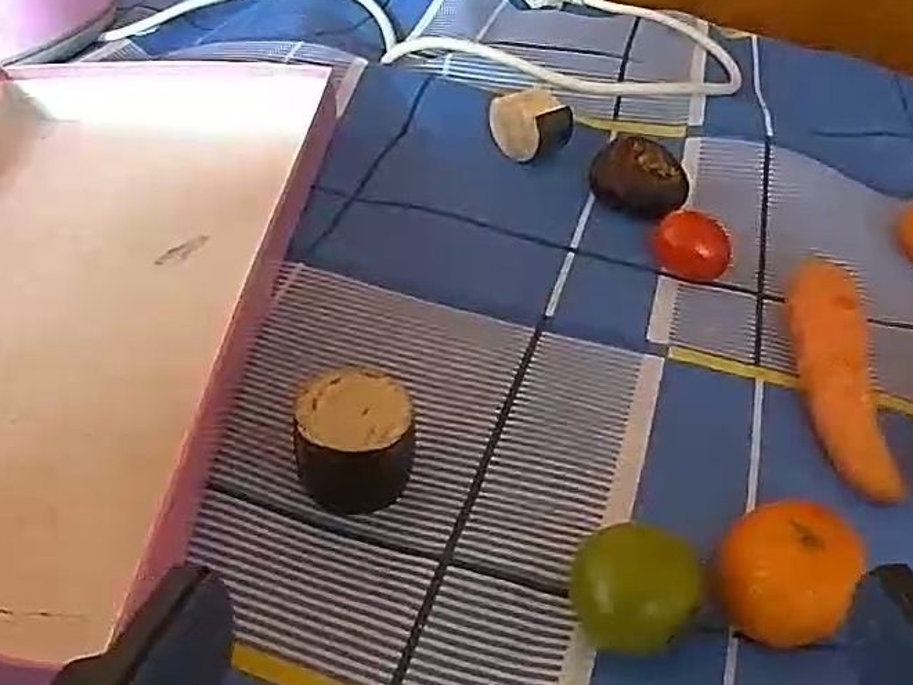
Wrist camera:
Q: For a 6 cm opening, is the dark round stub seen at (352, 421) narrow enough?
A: yes
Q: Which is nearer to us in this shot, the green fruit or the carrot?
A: the green fruit
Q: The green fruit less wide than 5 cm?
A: yes
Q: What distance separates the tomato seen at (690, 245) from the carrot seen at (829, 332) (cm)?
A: 6.8 cm
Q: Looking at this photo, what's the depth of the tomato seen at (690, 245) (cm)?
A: 32.4 cm
